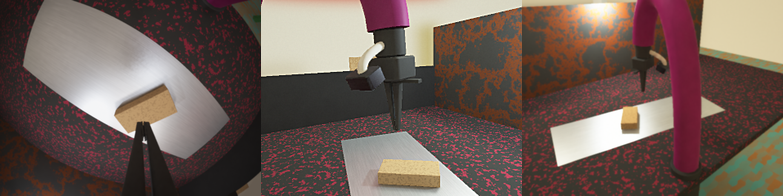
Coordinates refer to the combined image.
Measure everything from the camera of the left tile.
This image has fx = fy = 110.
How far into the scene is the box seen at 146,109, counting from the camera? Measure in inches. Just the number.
8.9
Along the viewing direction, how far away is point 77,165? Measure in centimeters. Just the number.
41.6
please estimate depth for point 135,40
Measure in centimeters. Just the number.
19.3
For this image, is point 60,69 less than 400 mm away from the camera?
yes
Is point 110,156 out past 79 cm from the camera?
no
